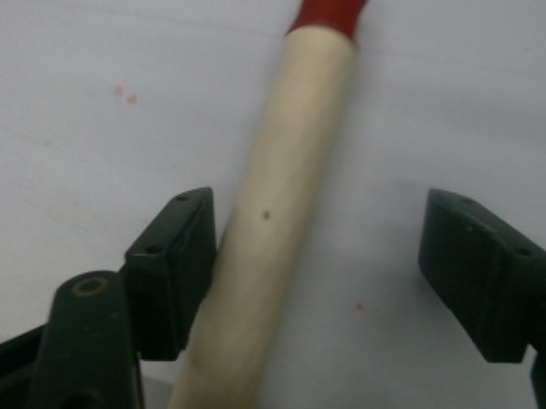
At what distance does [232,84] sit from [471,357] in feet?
0.38

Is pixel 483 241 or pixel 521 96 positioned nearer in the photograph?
pixel 483 241

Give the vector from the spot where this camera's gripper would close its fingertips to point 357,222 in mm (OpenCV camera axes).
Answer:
(13, -1, 4)

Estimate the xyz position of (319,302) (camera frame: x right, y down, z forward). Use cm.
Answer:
(1.4, 2.9, 11.1)

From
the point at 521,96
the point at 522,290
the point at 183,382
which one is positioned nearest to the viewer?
the point at 522,290

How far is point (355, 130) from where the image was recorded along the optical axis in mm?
124

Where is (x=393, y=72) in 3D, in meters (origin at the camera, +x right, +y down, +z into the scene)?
(0.042, -0.047, 0.128)

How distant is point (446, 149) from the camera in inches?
4.73

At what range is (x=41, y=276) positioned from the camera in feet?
0.39

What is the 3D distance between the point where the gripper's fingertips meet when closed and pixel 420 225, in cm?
3.3

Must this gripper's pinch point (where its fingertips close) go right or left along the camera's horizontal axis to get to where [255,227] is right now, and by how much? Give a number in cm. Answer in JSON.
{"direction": "left", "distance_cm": 1.9}

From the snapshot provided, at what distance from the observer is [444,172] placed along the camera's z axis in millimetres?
118

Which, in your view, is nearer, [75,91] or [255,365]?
[255,365]

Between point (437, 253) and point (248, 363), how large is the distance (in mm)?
57

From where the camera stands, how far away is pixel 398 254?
11.3 cm

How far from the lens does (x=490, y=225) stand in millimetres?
72

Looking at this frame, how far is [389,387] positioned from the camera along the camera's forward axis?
104 millimetres

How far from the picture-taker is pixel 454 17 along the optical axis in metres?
0.13

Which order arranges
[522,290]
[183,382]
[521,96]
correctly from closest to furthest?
[522,290], [183,382], [521,96]

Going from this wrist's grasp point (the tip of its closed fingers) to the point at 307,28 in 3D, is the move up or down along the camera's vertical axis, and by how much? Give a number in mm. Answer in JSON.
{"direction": "up", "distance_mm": 61}

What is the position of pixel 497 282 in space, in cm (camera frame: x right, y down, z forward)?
(4.1, 1.4, 6.6)

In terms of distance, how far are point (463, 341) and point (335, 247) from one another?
0.05m

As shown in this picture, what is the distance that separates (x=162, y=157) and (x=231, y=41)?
5.0cm

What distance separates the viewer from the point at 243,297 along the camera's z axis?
9.4cm

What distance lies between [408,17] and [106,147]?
117 mm

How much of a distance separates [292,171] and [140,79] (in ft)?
0.23

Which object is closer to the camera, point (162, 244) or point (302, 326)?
point (162, 244)
